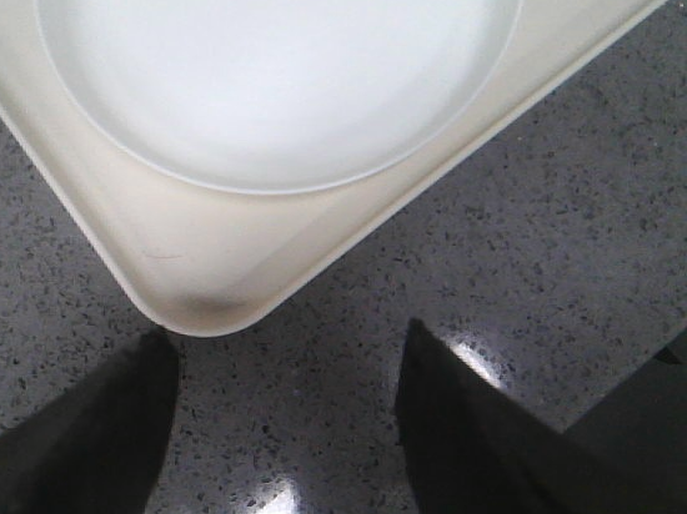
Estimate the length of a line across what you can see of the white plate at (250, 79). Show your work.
True span ≈ 16.0 cm
Edges: (61, 79), (486, 79)
Apparent span = 486 − 61 = 425 px
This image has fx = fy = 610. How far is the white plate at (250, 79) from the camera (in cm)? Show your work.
Depth = focal length × true span ÷ apparent span = 610 × 16.0 ÷ 425 = 23.0 cm
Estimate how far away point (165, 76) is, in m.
0.247
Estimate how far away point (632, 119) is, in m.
0.229
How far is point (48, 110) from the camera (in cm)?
24.9
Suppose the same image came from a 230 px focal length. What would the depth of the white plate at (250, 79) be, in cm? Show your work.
Depth = focal length × true span ÷ apparent span = 230 × 16.0 ÷ 425 = 8.7 cm
